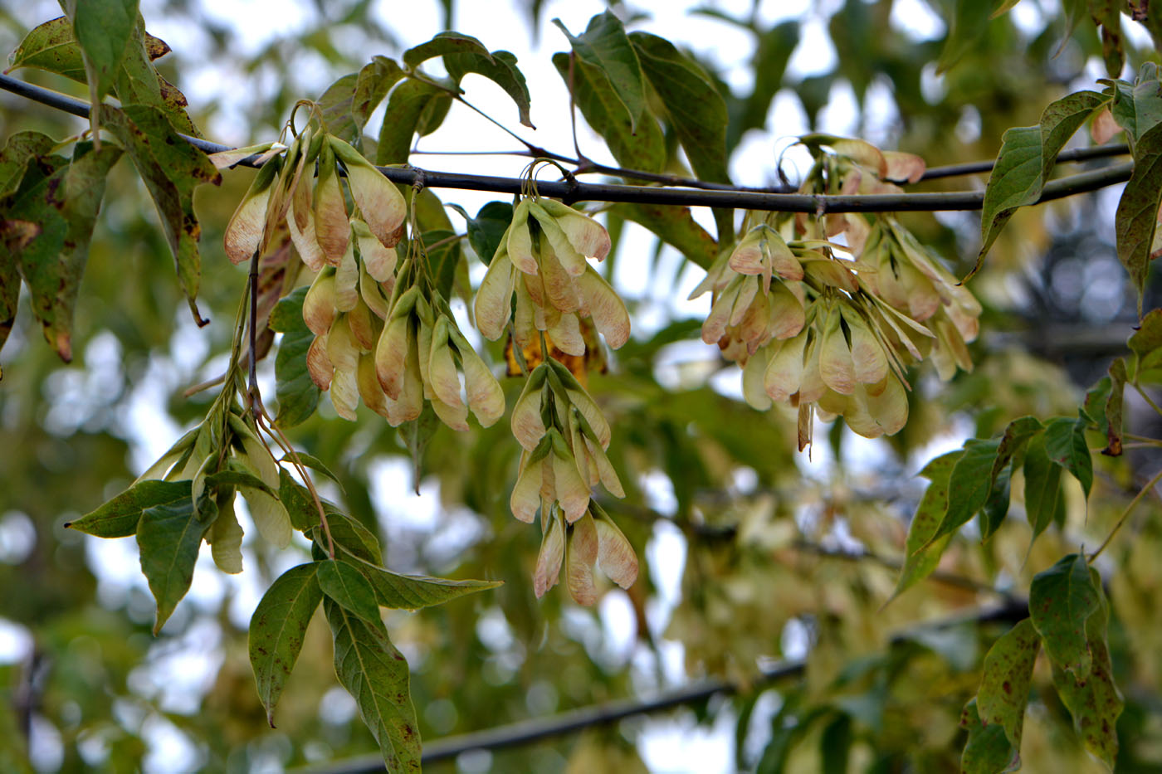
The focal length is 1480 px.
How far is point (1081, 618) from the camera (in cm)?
47.8
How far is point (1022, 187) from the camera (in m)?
0.437
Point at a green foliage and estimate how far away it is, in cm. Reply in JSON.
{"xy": [281, 630], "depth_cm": 42.5}
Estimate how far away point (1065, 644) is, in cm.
47.5
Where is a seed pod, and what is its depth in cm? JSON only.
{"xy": [330, 209], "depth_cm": 41.4}
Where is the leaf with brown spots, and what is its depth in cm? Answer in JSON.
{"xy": [166, 182], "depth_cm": 40.9}
